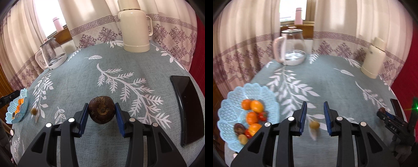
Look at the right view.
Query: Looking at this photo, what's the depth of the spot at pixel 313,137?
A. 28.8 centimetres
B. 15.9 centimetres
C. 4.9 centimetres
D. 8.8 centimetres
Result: B.
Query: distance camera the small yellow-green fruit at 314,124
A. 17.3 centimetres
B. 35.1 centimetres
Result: A.
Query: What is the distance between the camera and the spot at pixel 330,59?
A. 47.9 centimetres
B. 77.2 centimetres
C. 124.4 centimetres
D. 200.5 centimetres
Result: A.
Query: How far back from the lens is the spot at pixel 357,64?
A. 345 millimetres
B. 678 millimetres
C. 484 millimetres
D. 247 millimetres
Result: C.
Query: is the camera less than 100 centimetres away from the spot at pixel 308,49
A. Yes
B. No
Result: A.
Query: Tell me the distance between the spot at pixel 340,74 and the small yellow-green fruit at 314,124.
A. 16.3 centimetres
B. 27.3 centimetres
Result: B.
